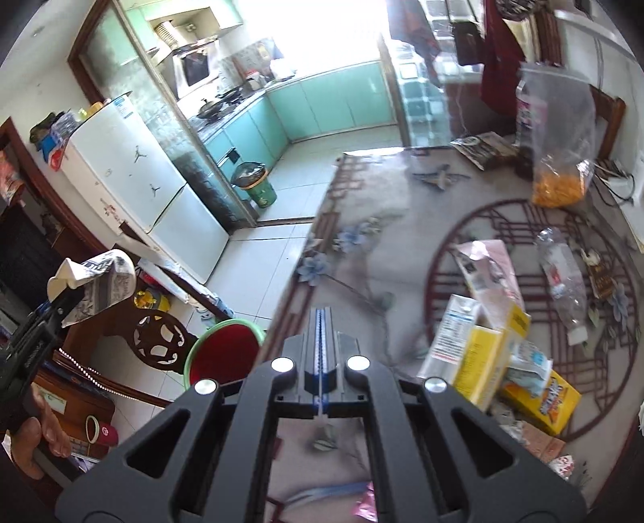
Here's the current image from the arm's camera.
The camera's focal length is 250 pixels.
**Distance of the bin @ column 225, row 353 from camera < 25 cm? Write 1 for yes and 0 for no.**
0

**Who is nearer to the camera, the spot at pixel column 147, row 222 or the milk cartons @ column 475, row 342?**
The milk cartons @ column 475, row 342.

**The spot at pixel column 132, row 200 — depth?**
115.3 cm.

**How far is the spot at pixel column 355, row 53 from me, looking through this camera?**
201.4 cm.

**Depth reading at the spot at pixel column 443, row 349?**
22.9 cm.

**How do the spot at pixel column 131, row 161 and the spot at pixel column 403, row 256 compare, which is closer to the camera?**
The spot at pixel column 403, row 256.

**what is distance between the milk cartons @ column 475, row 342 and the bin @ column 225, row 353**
57.2 cm.

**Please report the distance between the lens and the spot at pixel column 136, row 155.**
112.7 cm.

